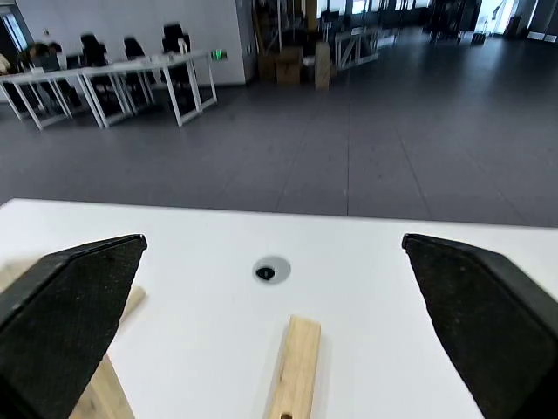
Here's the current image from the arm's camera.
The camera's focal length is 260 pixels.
Prompt: Which is further off, the point at (340,348) or the point at (386,397)?
Response: The point at (340,348).

Prompt: Which is further off, the point at (71,373) or the point at (318,401)?
Response: The point at (318,401).

Prompt: Which is further off, the point at (268,324) or the point at (83,373)?
Response: The point at (268,324).

Prompt: I want to know how far the point at (86,333) is from the camera. Say it as you would aloud.
Response: Seven centimetres.

Prompt: How distant is the point at (340,348) from the point at (86,333)? Say it as you would aloud.
Response: Twenty-eight centimetres.

